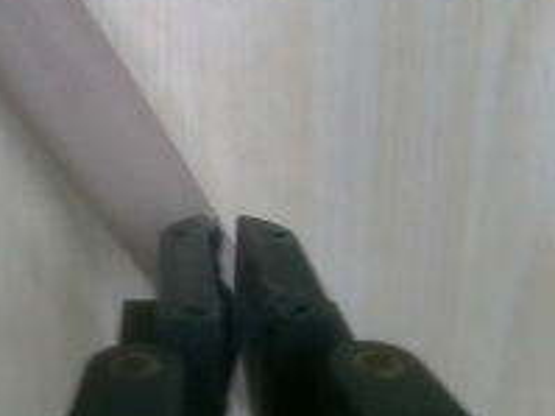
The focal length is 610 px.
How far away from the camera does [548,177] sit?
16.8 cm

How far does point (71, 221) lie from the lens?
125mm

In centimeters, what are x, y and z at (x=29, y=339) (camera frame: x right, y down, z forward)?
(-5.4, 2.9, 12.4)

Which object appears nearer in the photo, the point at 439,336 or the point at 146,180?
the point at 146,180

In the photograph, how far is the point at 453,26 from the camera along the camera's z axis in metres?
0.155

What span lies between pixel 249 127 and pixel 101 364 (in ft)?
0.264

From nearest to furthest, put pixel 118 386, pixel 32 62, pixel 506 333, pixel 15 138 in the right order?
pixel 118 386, pixel 32 62, pixel 15 138, pixel 506 333

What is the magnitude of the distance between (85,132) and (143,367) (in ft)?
0.134

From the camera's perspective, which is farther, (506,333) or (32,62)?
(506,333)

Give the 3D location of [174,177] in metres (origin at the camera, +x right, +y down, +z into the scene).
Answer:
(-0.018, -0.005, 0.101)

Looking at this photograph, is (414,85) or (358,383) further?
(414,85)

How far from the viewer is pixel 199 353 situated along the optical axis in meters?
0.076

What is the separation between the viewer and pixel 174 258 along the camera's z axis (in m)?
0.088

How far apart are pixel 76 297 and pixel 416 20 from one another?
4.00 inches

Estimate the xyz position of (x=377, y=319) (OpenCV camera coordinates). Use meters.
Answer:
(0.024, 0.027, 0.154)

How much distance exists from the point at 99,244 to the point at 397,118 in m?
0.077

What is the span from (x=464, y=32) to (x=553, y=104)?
31mm

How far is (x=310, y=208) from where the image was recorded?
0.146 metres

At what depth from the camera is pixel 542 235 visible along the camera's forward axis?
169mm

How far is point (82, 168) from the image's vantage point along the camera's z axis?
95mm

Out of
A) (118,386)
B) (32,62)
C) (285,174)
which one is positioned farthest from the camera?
(285,174)

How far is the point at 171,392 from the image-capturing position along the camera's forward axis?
65mm
